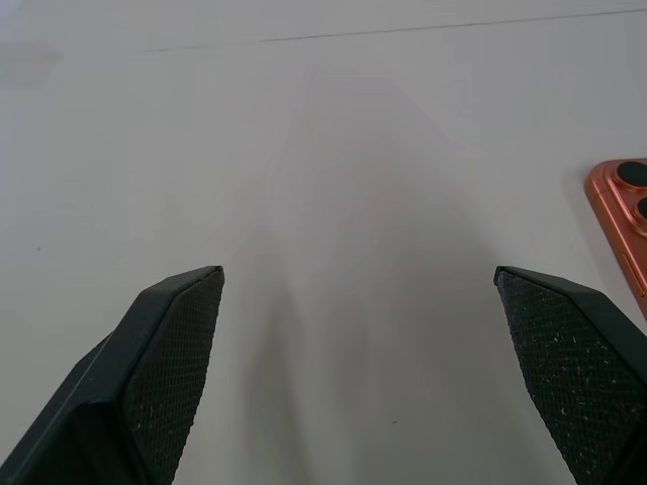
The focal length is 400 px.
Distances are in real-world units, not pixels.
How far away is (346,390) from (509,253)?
7.9cm

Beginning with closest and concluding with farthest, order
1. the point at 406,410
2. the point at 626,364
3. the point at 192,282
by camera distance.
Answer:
the point at 626,364 < the point at 192,282 < the point at 406,410

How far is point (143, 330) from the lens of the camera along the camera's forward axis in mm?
65

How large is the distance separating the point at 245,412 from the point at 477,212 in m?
0.112

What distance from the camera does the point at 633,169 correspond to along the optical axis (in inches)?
5.97

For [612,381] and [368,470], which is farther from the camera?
[368,470]

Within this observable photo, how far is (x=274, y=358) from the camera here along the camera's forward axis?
13.0cm

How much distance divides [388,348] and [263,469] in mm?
51

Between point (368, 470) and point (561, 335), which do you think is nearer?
point (561, 335)

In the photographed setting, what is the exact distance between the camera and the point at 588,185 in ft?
0.517

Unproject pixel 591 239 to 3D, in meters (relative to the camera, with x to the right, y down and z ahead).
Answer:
(0.104, -0.002, 0.153)

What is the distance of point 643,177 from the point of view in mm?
148

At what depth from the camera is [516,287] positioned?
0.091 m

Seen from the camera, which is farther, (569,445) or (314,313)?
(314,313)

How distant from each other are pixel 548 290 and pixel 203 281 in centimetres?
7.2

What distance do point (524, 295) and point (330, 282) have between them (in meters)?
0.070

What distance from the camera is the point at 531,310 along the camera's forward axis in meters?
0.085

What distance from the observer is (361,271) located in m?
0.144

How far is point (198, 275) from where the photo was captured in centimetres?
9.0

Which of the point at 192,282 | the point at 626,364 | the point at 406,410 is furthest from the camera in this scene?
the point at 406,410

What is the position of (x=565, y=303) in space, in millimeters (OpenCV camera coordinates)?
(45, 11, 73)

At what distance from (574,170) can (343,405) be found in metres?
0.140

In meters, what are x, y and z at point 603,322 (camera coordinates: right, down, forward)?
(0.047, 0.013, 0.066)
